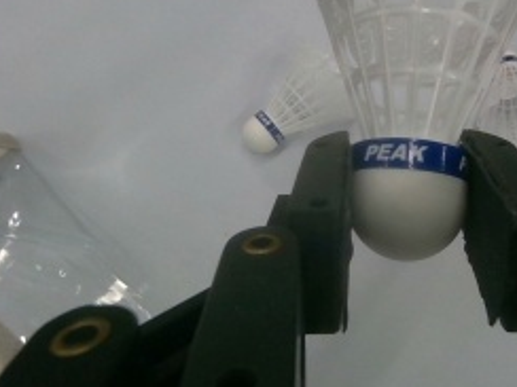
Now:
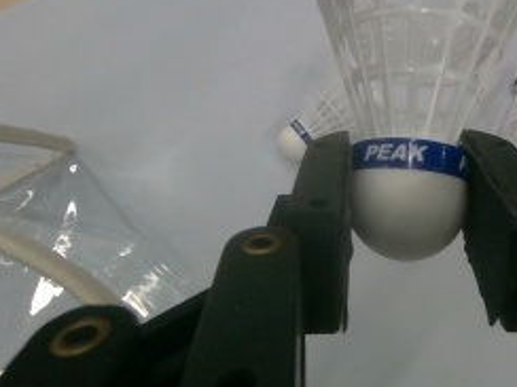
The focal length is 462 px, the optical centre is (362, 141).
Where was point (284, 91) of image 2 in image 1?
[250, 81]
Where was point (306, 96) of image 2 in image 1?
[272, 85]
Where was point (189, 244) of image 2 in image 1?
[147, 245]
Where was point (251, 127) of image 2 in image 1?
[213, 119]
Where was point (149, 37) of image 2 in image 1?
[101, 24]
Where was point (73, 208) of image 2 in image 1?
[17, 210]
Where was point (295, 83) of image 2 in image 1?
[261, 72]
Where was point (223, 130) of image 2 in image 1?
[183, 122]
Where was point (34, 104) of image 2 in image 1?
out of view
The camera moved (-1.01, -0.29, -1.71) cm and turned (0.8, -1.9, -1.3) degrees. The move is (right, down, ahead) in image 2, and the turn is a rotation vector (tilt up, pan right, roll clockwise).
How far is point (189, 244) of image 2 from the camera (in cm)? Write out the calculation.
In image 1: (147, 245)
Lens distortion: small
Corrected for the turn = (147, 245) rotated by (-0.8, 1.9, 1.3) degrees = (162, 246)
Shift in x = 162 - 189 = -27 px
Pixels from centre = 162 - 362 = -200 px
Depth = (focal length * move right - pixels from centre * move ahead) / shift = (462 * (-1.01) - (-200) * (-1.71)) / (-27) = (-466.62 - 342) / (-27) = -808.62 / (-27) = 29.9 cm
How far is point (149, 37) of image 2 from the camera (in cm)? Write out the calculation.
In image 1: (101, 24)
Lens distortion: small
Corrected for the turn = (101, 24) rotated by (-0.8, 1.9, 1.3) degrees = (124, 27)
Shift in x = 124 - 149 = -25 px
Pixels from centre = 124 - 362 = -238 px
Depth = (focal length * move right - pixels from centre * move ahead) / shift = (462 * (-1.01) - (-238) * (-1.71)) / (-25) = (-466.62 - 406.98) / (-25) = -873.6 / (-25) = 34.9 cm
